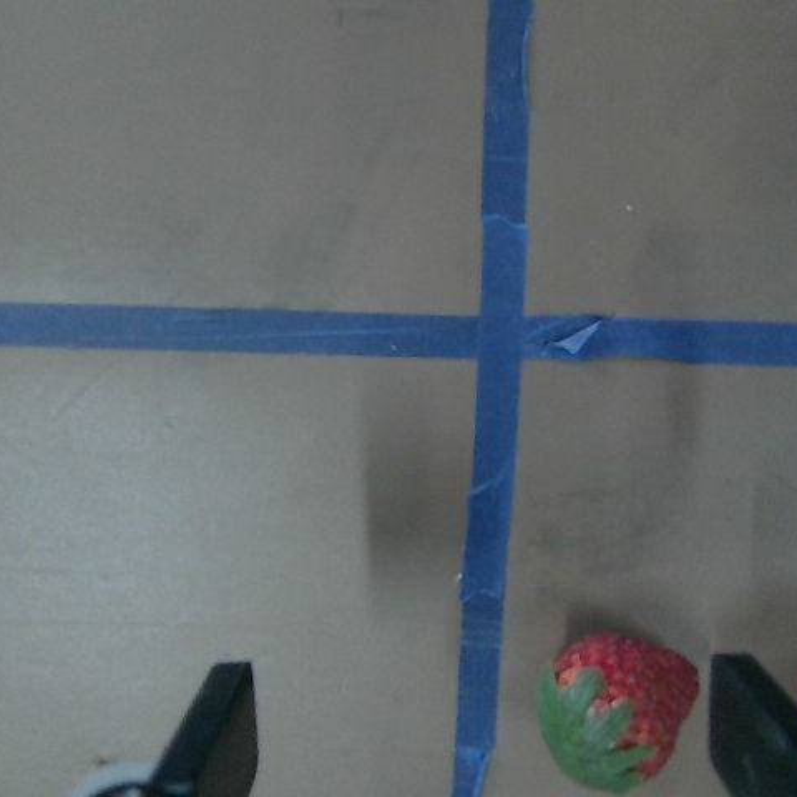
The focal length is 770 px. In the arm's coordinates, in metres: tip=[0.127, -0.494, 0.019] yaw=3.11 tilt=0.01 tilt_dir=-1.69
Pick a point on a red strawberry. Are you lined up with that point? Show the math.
Red strawberry: pixel (618, 696)
Spot straight below the gripper: (471, 631)
Offset right in the image ≈ 0.029 m
Offset up in the image ≈ -0.004 m
Image right, in the arm's axes = (cos(yaw), sin(yaw)) = (cos(3.11), sin(3.11)) = (-1.000, 0.032)
Image up, in the arm's axes = (-sin(yaw), cos(yaw)) = (-0.032, -1.000)
Move = offset right × image right + offset up × image up = 0.029 × (-1.000, 0.032) + (-0.004) × (-0.032, -1.000) = (-0.029, 0.005) m
Goal = tip + move = (0.127, -0.494) + (-0.029, 0.005) = (0.098, -0.489) m
Distance to move = √((-0.029)² + 0.005²) = 0.029 m
Lined up (within 0.02 m)? 0.029 ≥ 0.02, so no
